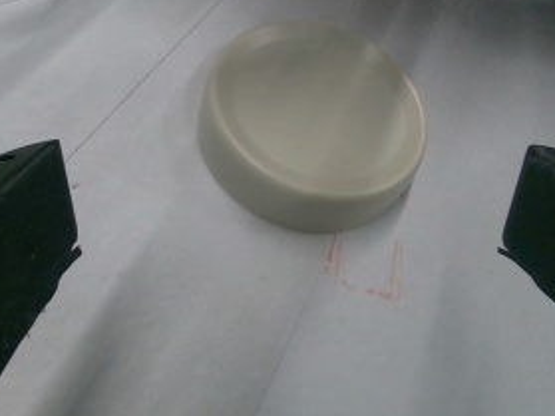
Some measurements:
For my lab report, what is the width of the lid? Report lengths in inches. 3.1 in
Give the depth of the lid relative to the camera. Report lengths in inches. 5.9 in
